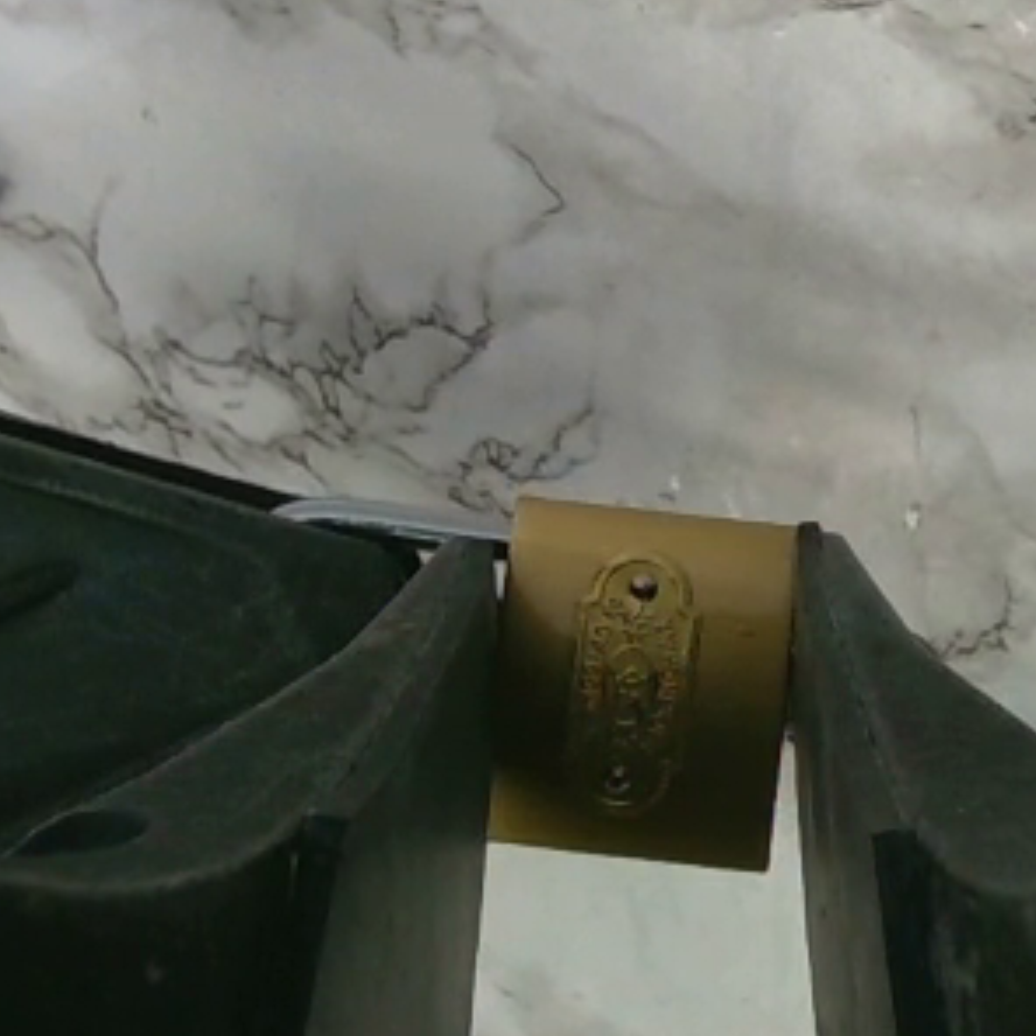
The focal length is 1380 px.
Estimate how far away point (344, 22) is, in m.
0.247
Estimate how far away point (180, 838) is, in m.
0.073
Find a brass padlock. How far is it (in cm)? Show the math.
Position in the image: (638, 677)
Edge pixels: (623, 855), (660, 514)
Span in pixels = sqrt((660 - 623)^2 + (855 - 514)^2) = 343 px
True span: about 3.6 cm
Distance from the camera = focal length * true span / span in pixels = 1380 * 3.6 / 343 = 14.5 cm
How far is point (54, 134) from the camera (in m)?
0.280
